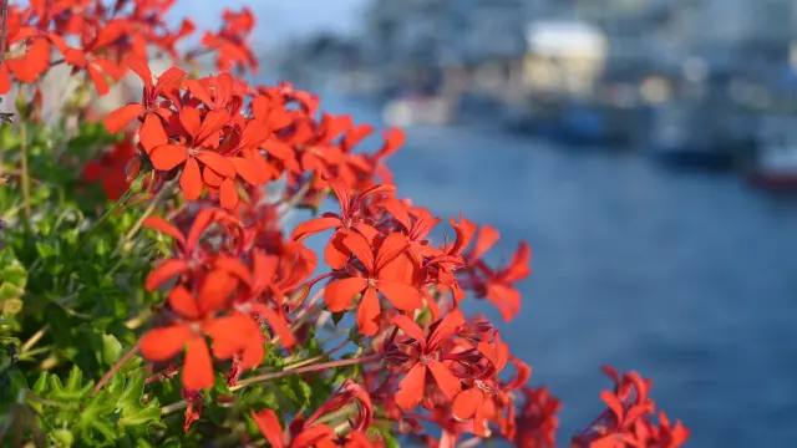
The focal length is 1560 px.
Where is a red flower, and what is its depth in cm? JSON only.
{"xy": [201, 327], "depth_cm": 65.4}
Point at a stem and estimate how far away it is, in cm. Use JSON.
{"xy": [305, 370], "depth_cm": 75.9}
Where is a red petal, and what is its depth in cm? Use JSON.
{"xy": [165, 342], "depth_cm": 63.8}
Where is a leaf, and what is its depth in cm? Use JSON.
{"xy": [136, 407], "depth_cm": 73.5}
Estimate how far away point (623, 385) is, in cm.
85.8
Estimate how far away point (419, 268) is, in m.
0.748
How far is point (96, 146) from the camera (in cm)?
112.1
